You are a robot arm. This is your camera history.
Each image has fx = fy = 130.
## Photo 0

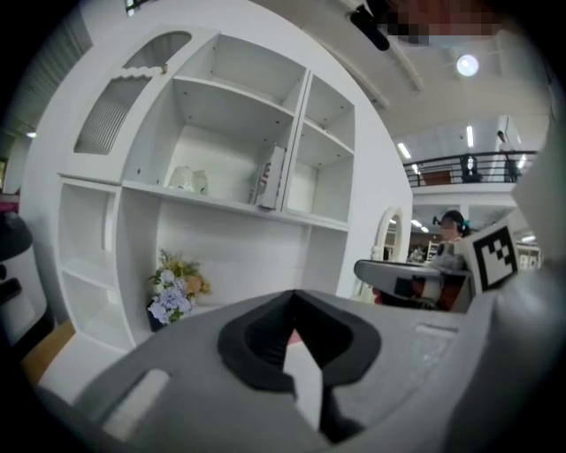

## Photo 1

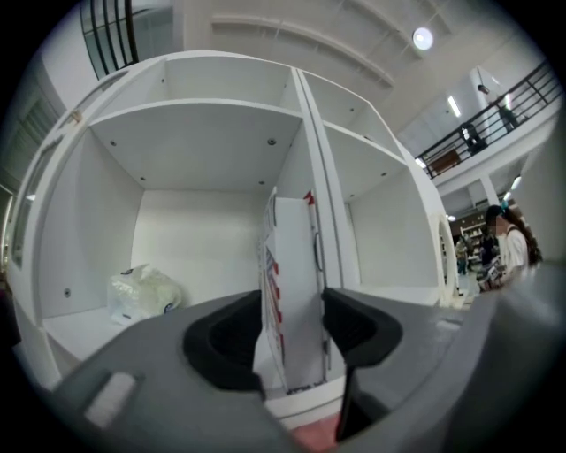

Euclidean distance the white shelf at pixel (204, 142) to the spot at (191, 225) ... 0.200m
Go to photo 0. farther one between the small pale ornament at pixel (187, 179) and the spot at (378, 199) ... the spot at (378, 199)
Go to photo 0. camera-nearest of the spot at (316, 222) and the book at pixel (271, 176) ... the book at pixel (271, 176)
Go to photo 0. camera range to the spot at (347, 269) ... 0.882m
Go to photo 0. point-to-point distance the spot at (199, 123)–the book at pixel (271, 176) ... 0.421m
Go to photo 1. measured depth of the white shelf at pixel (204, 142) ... 0.185m
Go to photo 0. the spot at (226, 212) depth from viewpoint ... 0.510m
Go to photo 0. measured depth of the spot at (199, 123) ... 0.391m
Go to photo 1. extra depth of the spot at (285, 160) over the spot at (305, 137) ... 0.093m
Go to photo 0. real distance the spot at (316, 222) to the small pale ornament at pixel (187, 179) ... 0.408m
